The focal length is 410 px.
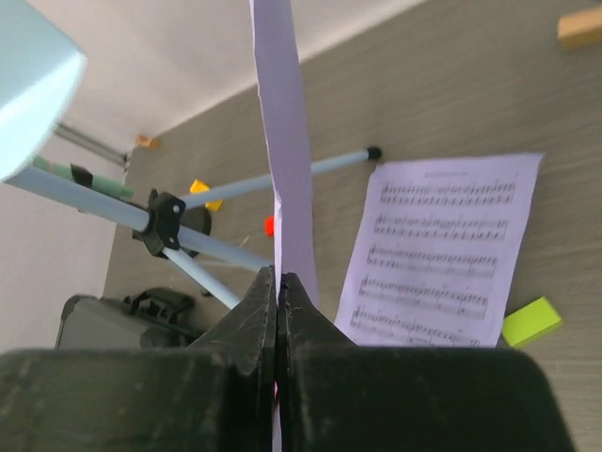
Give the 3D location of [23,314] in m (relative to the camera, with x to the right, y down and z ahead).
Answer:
(-0.578, 0.185, 0.821)

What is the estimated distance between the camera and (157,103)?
88.5cm

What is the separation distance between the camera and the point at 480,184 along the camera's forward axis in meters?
0.46

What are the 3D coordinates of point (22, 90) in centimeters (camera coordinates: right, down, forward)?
(-10.2, -4.9, 14.4)

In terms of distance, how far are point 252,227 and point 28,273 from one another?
1.760ft

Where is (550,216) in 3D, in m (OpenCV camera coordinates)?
(0.257, -0.010, 0.424)

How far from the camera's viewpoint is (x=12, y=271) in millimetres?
818

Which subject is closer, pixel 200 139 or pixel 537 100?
pixel 537 100

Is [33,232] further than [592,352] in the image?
Yes

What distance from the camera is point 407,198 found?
521 mm

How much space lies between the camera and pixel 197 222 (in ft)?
2.45

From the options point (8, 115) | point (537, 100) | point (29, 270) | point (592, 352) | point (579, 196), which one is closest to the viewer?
point (8, 115)

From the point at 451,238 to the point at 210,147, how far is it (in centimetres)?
53.8

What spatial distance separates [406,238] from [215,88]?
54.4 centimetres

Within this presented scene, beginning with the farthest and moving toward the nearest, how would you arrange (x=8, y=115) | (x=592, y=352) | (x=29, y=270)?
(x=29, y=270) > (x=592, y=352) > (x=8, y=115)

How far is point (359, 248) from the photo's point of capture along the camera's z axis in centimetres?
54.3

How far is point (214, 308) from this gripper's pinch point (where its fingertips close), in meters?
0.56

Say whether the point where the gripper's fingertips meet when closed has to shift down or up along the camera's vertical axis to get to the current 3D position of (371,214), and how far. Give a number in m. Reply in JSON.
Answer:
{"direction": "up", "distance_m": 0.033}

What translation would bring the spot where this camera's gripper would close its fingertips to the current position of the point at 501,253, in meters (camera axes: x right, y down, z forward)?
(0.205, 0.010, 0.256)

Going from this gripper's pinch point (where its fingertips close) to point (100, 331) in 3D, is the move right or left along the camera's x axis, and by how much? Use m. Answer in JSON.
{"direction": "left", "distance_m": 0.316}

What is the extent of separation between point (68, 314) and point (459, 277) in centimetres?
67.1

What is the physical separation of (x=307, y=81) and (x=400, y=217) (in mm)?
330

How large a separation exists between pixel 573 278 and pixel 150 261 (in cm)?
72.0

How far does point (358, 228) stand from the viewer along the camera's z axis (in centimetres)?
55.6

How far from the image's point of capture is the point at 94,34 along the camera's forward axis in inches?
28.19

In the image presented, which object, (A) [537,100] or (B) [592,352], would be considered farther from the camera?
(A) [537,100]

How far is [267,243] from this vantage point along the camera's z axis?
2.124ft
